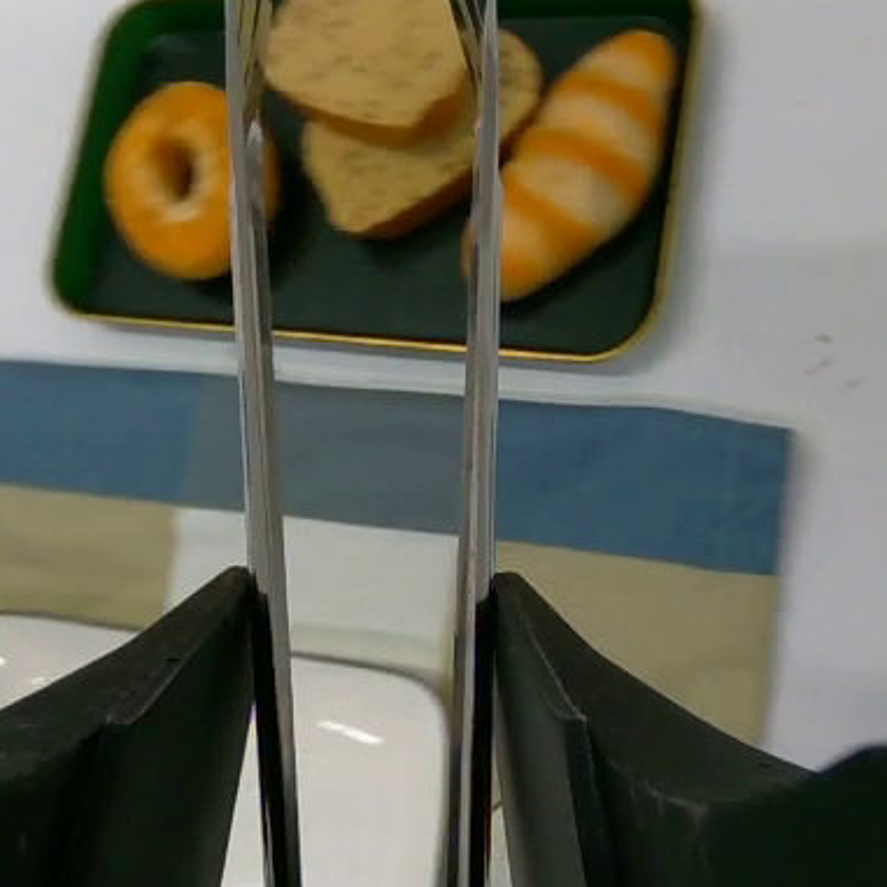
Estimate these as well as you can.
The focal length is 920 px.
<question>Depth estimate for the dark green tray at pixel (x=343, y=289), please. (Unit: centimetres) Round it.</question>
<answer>Somewhere near 44cm.</answer>
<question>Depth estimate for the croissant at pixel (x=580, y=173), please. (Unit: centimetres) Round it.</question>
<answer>Somewhere near 38cm.</answer>
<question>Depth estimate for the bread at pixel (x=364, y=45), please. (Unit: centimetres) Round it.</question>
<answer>Somewhere near 40cm.</answer>
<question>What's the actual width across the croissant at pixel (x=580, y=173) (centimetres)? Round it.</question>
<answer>The croissant at pixel (x=580, y=173): about 6cm.</answer>
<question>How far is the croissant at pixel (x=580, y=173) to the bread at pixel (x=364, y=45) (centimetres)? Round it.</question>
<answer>12cm or so.</answer>
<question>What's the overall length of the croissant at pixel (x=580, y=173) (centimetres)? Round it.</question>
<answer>13cm.</answer>
